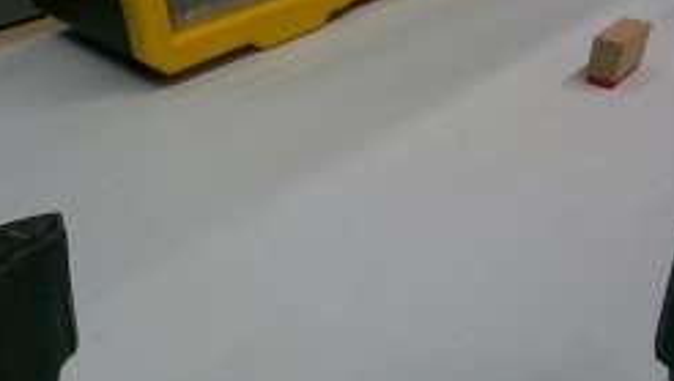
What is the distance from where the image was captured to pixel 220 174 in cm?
25.6

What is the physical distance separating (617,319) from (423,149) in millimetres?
112

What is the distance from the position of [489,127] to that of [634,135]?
0.064m

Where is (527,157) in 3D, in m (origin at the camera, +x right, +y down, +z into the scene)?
(0.082, -0.014, 0.262)

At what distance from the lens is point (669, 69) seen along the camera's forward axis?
328 millimetres

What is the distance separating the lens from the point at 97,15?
33.5 cm

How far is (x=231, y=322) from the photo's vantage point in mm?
187

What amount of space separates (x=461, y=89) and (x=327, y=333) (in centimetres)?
17.8

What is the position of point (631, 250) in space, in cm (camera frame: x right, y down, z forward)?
(10.3, 2.1, 21.3)

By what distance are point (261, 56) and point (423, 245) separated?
191 millimetres

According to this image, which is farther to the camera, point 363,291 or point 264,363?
point 363,291

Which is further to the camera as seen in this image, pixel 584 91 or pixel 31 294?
pixel 584 91

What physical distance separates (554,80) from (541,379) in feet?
0.643

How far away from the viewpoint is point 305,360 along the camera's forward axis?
17.5cm

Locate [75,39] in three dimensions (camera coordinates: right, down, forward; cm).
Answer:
(-17.5, -10.0, 39.3)

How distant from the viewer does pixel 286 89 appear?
322mm

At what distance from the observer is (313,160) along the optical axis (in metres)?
0.264

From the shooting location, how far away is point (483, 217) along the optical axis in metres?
0.228

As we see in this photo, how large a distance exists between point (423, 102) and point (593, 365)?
0.540 ft

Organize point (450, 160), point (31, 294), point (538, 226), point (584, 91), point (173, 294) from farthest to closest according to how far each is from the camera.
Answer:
point (584, 91) > point (450, 160) > point (538, 226) > point (173, 294) > point (31, 294)

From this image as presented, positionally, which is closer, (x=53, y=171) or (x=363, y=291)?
(x=363, y=291)

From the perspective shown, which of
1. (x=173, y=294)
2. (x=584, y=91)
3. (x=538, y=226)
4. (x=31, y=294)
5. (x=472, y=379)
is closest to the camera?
(x=31, y=294)

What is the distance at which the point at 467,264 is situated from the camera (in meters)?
0.208
